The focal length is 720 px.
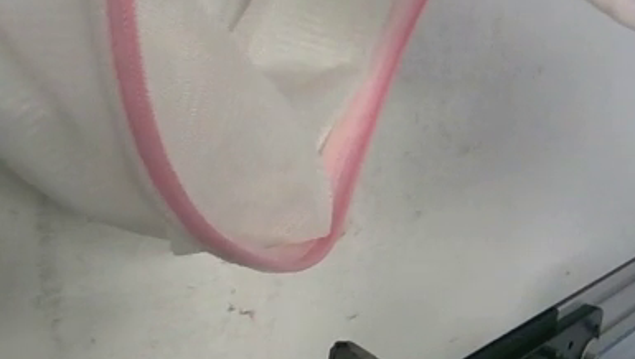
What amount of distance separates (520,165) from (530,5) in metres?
0.08

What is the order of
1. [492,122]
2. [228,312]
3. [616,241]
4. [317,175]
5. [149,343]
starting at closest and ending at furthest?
[317,175] < [149,343] < [228,312] < [492,122] < [616,241]

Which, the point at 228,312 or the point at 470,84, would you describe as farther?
the point at 470,84

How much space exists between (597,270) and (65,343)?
425 mm

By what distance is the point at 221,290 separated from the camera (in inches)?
9.91

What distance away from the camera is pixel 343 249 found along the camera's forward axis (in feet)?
0.99

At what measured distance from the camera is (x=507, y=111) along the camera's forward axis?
38.8 centimetres

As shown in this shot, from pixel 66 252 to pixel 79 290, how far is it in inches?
0.52

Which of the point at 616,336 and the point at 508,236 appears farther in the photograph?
the point at 616,336

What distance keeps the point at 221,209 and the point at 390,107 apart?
0.510ft

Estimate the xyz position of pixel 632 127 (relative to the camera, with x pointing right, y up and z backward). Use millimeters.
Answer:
(203, 31, -526)

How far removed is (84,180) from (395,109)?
0.19 m

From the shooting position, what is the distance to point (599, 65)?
46.4 cm

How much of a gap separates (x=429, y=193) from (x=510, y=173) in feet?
0.25

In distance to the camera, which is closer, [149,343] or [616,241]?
[149,343]

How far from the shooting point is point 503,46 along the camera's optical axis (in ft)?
1.23

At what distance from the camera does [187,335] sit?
0.24 meters

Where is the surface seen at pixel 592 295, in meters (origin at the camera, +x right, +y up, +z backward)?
(0.189, -0.084, -0.539)

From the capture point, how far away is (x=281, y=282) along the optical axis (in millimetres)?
276

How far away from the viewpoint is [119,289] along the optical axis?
0.709 feet

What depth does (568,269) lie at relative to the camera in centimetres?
49.3

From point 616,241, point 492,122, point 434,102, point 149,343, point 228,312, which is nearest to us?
point 149,343

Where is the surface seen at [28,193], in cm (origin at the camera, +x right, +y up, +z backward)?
(-7.9, -0.3, -18.7)
